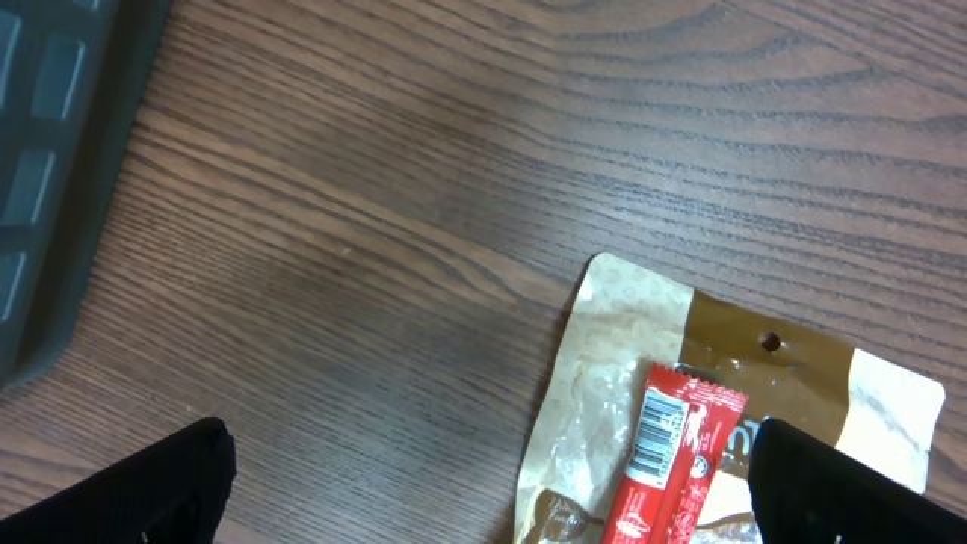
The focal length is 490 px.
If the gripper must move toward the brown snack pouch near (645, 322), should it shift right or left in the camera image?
right
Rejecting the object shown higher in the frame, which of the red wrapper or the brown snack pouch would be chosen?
the red wrapper
